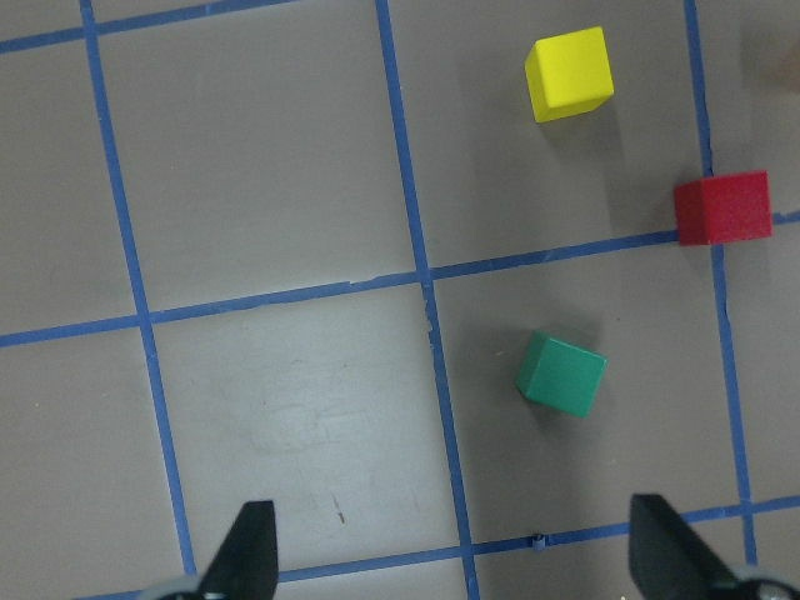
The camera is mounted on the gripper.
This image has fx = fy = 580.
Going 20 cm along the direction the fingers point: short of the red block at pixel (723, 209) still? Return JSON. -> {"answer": true}
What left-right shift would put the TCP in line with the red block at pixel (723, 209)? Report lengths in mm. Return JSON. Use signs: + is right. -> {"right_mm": 220}
